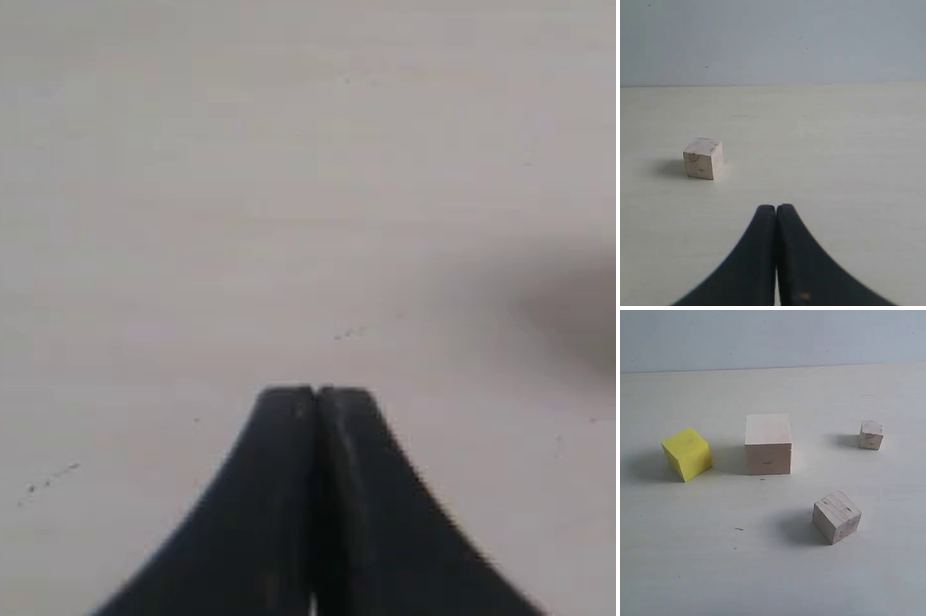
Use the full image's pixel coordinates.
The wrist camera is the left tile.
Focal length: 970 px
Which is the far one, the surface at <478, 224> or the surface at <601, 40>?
the surface at <601, 40>
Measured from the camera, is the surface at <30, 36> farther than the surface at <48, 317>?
yes
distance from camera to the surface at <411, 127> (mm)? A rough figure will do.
499 millimetres
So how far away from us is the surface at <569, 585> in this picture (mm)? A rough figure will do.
304 millimetres
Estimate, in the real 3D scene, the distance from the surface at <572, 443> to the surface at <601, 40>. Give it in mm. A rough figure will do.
320 millimetres
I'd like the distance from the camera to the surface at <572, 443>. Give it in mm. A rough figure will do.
345 millimetres
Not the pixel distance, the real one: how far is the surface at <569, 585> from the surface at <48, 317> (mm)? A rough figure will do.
218 millimetres
